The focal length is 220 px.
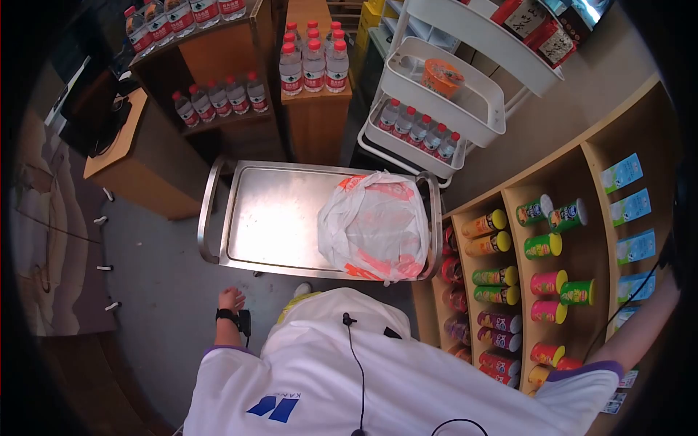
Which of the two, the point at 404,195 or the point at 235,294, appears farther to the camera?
the point at 404,195

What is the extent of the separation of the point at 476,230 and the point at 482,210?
0.078 metres

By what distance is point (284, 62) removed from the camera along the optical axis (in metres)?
0.469

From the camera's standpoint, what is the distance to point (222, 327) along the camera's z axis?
40.6 centimetres

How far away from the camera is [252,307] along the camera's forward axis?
46.78 inches

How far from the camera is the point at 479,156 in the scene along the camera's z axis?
1.070m

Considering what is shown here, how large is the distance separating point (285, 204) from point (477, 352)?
3.188ft

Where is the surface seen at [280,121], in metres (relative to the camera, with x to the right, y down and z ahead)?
(-0.260, -0.348, 0.758)

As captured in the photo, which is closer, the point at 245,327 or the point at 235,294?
the point at 245,327

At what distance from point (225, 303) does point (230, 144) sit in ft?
3.257

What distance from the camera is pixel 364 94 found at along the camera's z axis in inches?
29.93

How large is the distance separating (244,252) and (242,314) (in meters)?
0.256

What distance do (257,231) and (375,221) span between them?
0.408 metres

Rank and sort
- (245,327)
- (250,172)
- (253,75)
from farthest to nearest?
(250,172), (253,75), (245,327)

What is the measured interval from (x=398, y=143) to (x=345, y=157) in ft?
0.990

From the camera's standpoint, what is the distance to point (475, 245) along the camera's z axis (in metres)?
0.734

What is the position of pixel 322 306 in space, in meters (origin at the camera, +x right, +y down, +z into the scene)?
(-0.056, 0.190, 0.428)

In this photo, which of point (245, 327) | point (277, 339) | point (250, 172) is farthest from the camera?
point (250, 172)

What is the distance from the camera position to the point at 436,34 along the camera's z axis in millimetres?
746

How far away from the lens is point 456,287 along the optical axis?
0.958 m

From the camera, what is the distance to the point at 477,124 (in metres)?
0.568

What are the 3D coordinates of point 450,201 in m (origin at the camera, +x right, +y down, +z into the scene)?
(0.808, -0.097, 1.657)
